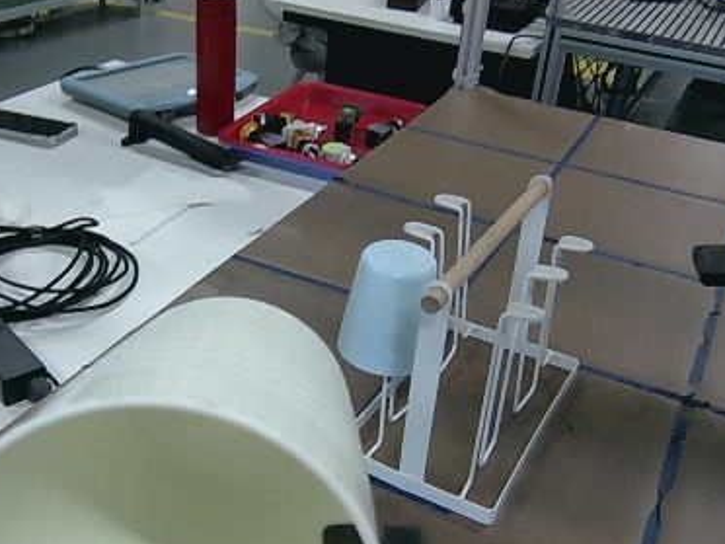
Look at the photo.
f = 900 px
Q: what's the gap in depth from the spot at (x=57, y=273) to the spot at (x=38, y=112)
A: 43.2 cm
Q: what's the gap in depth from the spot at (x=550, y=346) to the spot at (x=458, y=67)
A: 61.1 cm
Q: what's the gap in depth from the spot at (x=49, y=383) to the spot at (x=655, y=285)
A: 15.5 cm
